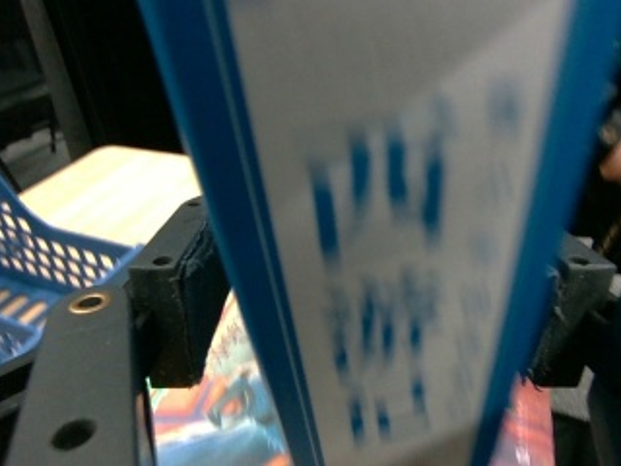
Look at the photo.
nearer item, the spot at pixel (239, 395) vs the spot at pixel (65, 426): spot at pixel (65, 426)
the spot at pixel (158, 167) camera distance (cm): 60.5
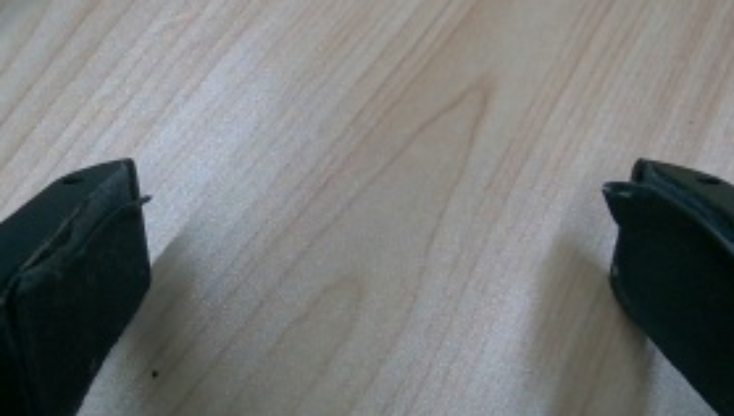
nearer item, the spot at pixel (503, 314) vs the spot at pixel (114, 196): spot at pixel (114, 196)
the spot at pixel (214, 69) camera distance (cm): 11.7
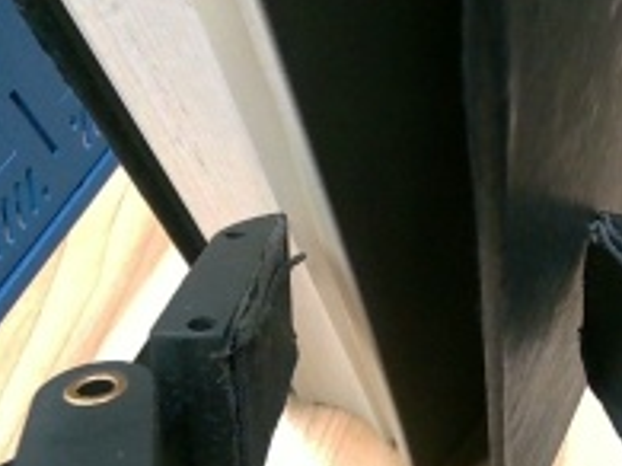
nearer item, the spot at pixel (588, 458) vs the spot at pixel (508, 87): spot at pixel (508, 87)
the spot at pixel (27, 142) camera distance (cm): 23.2
